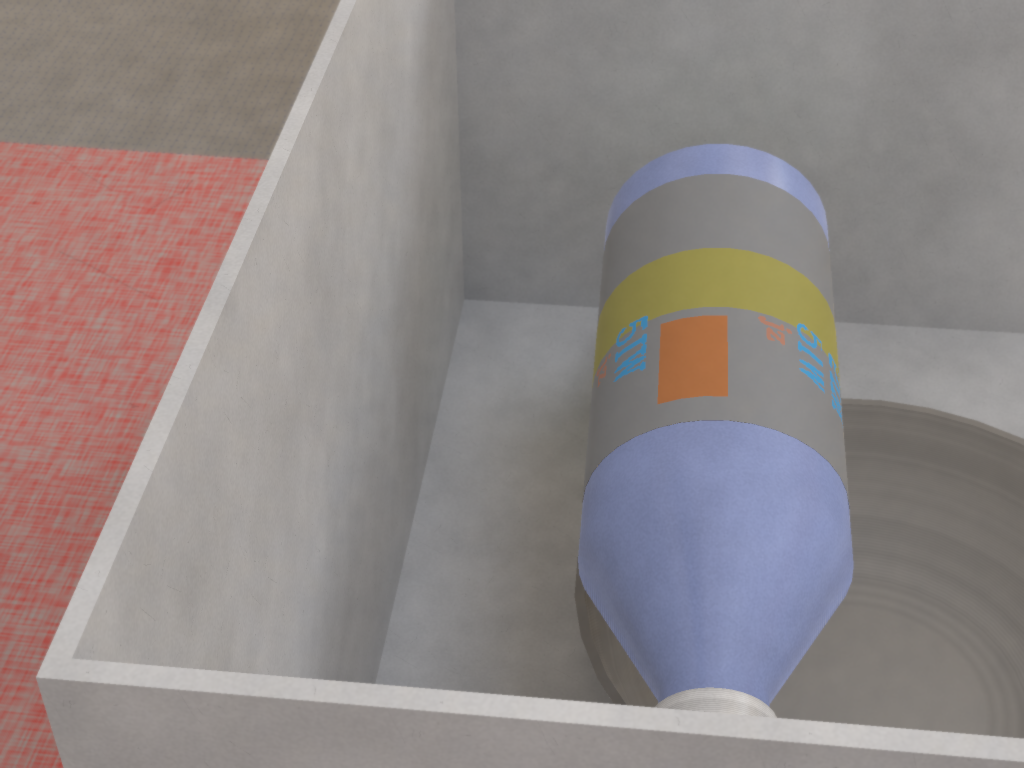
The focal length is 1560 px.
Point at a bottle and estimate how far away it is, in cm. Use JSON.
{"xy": [716, 430], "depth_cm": 38.2}
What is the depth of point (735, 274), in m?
0.424
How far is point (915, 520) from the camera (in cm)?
53.7
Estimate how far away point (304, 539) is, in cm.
38.9
